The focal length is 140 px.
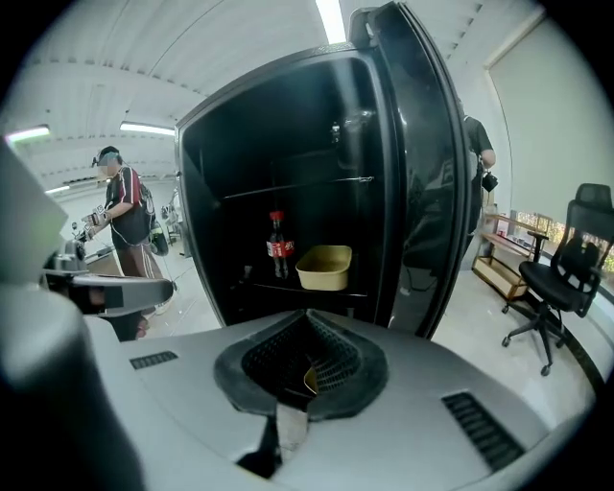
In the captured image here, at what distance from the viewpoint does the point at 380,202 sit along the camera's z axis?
0.142m

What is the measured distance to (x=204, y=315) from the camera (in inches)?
39.74

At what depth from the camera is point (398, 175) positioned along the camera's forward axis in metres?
0.112

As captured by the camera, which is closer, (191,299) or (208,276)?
(208,276)

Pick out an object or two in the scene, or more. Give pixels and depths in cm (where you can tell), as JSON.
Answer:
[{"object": "office chair", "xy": [562, 279]}, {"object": "tan container", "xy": [324, 268]}, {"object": "cola bottle", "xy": [277, 245], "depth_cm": 28.6}]

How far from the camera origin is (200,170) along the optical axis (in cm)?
22.7

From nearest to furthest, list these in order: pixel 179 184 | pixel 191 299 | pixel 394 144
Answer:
pixel 394 144 < pixel 179 184 < pixel 191 299

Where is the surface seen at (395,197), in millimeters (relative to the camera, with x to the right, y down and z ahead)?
(81, -43, 119)

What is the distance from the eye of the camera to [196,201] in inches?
9.02

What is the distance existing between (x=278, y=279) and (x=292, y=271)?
0.039 meters

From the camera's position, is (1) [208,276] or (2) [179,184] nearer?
(2) [179,184]

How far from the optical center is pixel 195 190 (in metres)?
0.224

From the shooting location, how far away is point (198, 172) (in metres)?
0.223

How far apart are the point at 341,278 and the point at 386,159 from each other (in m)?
0.204

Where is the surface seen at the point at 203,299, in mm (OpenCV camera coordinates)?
(-1037, 561, 1218)

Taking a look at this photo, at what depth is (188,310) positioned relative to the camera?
1.047 metres

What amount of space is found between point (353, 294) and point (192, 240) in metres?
0.319

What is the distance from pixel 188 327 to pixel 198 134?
132.4cm
